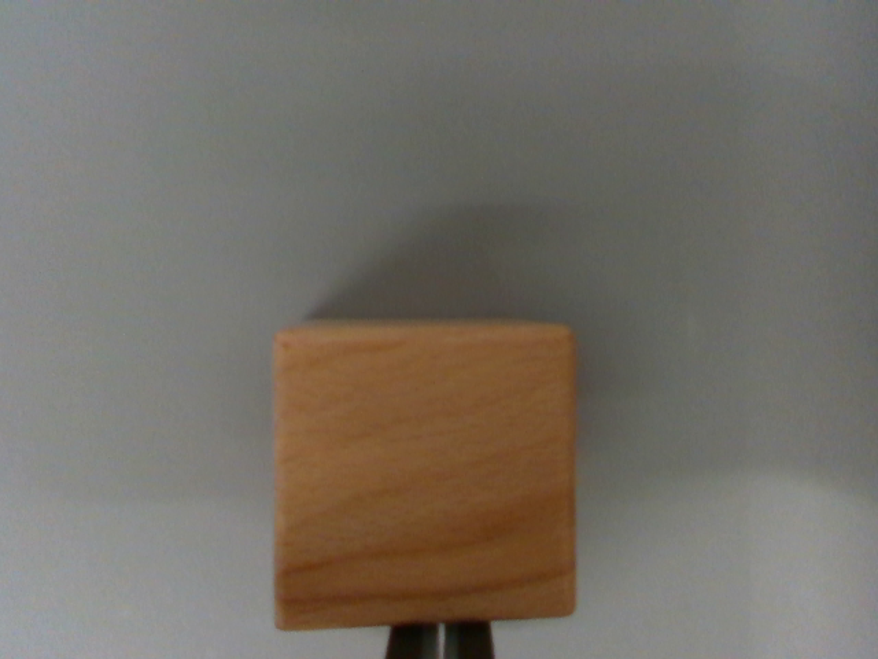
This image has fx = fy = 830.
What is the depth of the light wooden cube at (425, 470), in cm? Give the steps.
Actual span ≈ 4.1 cm
Endpoints: (425, 323), (425, 622)
Span in the image = 622 - 323 = 299 px
Depth = focal length * actual span / span in the image = 830 * 4.1 / 299 = 11.4 cm
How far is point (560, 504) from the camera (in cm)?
11.6
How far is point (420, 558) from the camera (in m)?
0.12
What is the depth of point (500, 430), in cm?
11.5
